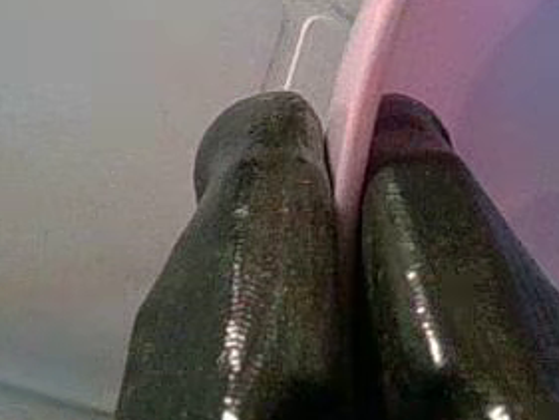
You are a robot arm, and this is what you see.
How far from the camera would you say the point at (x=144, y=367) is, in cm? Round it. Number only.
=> 6
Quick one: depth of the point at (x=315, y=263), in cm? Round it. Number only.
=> 6
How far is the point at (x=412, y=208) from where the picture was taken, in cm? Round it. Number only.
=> 7
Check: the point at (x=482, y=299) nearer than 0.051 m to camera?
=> no
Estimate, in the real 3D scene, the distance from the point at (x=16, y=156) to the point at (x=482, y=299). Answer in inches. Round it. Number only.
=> 3
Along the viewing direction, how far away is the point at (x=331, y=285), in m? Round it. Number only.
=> 0.07
